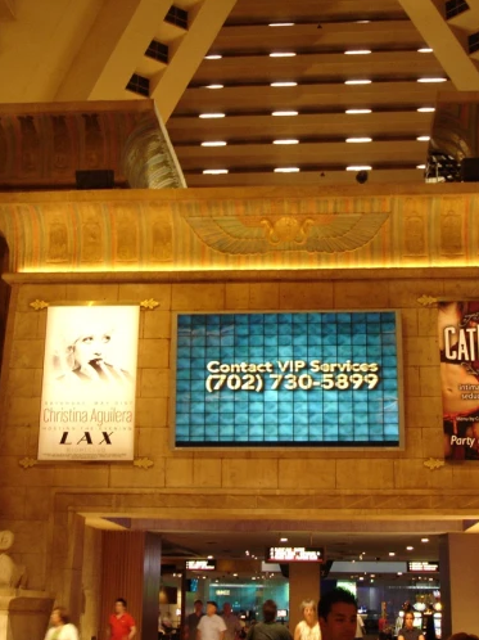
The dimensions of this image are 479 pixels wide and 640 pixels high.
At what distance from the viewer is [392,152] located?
29068 mm

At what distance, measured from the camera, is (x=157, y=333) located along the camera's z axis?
41.1 ft

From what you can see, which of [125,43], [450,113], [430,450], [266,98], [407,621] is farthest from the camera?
[266,98]

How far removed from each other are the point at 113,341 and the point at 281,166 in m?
18.3

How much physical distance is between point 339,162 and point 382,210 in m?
17.5

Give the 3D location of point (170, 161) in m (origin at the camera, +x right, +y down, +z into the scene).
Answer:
(-1.04, -2.39, 15.21)

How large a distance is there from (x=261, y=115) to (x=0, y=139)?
16351mm

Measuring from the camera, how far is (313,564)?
1752 cm

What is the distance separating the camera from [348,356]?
39.9ft

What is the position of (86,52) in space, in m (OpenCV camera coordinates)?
(-3.04, -5.32, 19.97)

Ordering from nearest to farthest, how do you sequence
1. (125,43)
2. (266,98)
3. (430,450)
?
(430,450) → (125,43) → (266,98)

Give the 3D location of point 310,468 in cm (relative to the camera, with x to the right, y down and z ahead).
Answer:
(82, 172, 1197)

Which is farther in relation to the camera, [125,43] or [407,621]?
[125,43]

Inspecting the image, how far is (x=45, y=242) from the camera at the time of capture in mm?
12978

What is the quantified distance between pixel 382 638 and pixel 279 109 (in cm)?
1529

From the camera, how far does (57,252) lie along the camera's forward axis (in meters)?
13.0

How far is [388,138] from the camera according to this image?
96.8 ft

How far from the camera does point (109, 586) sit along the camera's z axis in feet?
46.5

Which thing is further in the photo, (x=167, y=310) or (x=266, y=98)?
(x=266, y=98)

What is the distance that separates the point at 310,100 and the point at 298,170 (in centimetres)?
207

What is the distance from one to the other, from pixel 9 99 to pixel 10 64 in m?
0.62

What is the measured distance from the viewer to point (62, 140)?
14231 millimetres

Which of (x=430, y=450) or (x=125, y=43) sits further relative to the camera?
(x=125, y=43)
